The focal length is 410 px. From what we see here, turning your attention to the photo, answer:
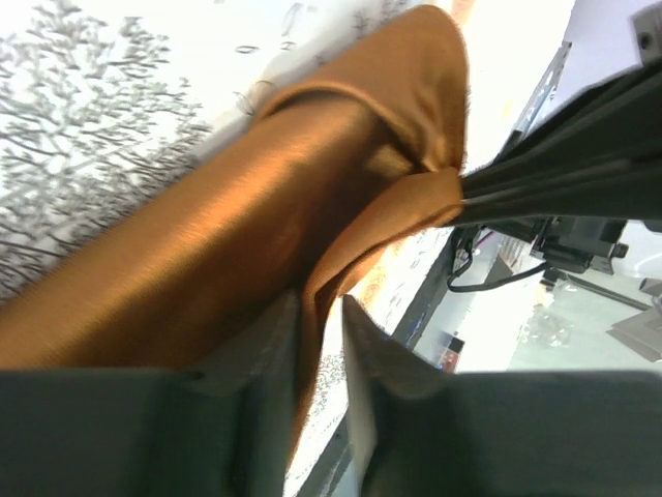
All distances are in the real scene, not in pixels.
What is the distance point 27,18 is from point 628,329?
112.7cm

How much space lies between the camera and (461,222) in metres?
0.145

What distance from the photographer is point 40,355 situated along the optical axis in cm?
7.1

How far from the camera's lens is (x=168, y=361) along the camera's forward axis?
0.336ft

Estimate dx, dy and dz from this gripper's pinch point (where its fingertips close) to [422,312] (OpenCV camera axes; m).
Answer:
(0.107, 0.046, 0.282)

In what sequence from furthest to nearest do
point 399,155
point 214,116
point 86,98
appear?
point 399,155, point 214,116, point 86,98

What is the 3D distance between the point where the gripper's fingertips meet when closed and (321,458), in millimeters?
216

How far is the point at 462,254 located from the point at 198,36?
41.4cm

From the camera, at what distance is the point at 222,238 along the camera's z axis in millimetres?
97

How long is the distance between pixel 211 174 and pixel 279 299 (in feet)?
0.174

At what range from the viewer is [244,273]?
11.5 centimetres

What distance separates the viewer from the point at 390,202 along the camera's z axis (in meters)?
0.139

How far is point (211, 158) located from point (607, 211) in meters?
0.111

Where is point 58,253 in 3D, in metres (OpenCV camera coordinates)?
(-0.052, 0.000, 0.079)

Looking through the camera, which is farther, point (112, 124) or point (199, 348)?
point (199, 348)

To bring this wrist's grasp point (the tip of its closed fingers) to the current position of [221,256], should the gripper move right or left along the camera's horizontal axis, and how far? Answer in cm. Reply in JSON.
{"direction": "left", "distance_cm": 2.4}

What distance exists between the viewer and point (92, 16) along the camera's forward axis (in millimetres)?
68

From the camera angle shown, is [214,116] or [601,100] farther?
[601,100]

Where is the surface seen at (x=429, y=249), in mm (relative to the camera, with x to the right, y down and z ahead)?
(91, -3, 347)

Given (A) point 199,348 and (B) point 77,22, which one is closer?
(B) point 77,22

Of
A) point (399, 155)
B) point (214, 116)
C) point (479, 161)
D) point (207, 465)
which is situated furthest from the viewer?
point (479, 161)

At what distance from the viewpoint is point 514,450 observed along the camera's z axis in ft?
0.097

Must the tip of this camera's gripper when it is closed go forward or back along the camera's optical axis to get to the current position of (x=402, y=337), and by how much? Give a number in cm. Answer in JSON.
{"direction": "forward", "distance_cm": 24.8}

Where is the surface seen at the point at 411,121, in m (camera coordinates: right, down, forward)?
(0.031, -0.045, 0.140)

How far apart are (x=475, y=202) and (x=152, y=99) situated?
105 mm

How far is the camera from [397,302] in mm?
326
